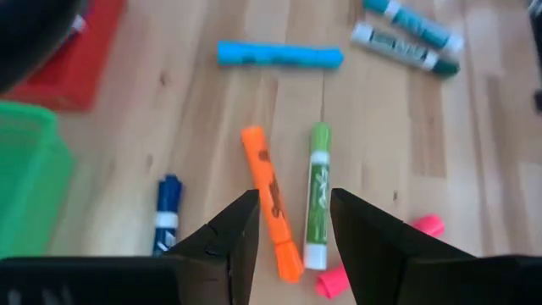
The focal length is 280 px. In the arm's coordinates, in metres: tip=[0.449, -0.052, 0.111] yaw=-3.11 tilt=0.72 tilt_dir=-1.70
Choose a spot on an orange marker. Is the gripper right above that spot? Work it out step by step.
Orange marker: pixel (268, 199)
Going straight down, the gripper lands at: (266, 229)
Offset right in the image ≈ 0.001 m
Offset up in the image ≈ 0.022 m
Image right, in the arm's axes = (cos(yaw), sin(yaw)) = (cos(-3.11), sin(-3.11)) = (-1.000, -0.032)
Image up, in the arm's axes = (-sin(yaw), cos(yaw)) = (0.032, -1.000)
Move = offset right · image right + offset up · image up = 0.001 · (-1.000, -0.032) + 0.022 · (0.032, -1.000) = (0.000, -0.022) m
New position = tip + move = (0.449, -0.052) + (0.000, -0.022) = (0.449, -0.074) m
Distance to move = √(0.000² + (-0.022)²) = 0.022 m
Lined up (within 0.02 m)? 0.022 ≥ 0.02, so no
